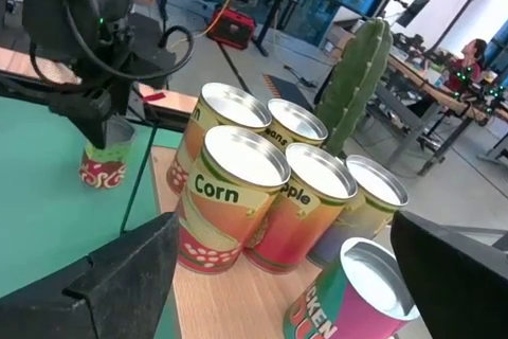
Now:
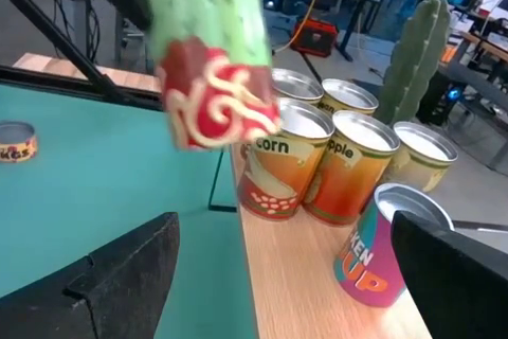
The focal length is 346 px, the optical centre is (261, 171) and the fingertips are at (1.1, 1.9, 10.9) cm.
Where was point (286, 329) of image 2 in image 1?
out of view
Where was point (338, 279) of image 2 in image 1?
out of view
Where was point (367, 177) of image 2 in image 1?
[321, 222]
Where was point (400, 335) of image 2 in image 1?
out of view
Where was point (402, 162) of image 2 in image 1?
[356, 205]
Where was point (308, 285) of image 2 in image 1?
out of view
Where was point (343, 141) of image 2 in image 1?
[299, 185]
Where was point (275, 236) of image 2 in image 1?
[213, 294]
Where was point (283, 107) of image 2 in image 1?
[230, 138]
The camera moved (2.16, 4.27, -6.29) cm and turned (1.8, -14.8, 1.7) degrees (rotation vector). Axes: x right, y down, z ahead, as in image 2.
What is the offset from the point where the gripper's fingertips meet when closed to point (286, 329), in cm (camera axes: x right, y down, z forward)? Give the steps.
In image 1: out of view, so can't triangulate
Depth ≈ 25.0 cm
Right of the camera ≈ 1.8 cm
Down from the camera ≈ 11.6 cm
From the fingertips = (right, down, depth) - fingertips = (1.8, 11.6, 25.0) - (1.1, 1.9, 10.9) = (0.7, 9.7, 14.1) cm
Would the fingertips close on that exact spot? no
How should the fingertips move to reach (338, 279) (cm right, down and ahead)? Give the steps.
In image 1: out of view, so can't triangulate
Depth ≈ 29.8 cm
Right of the camera = (x - centre x) * depth / focal length = (338 - 261) * 29.8 / 346 = 6.6 cm
Down from the camera = (y - centre y) * depth / focal length = (279 - 171) * 29.8 / 346 = 9.3 cm
From the fingertips = (right, down, depth) - fingertips = (6.6, 9.3, 29.8) - (1.1, 1.9, 10.9) = (5.5, 7.4, 18.9) cm
Would the fingertips close on that exact spot? no
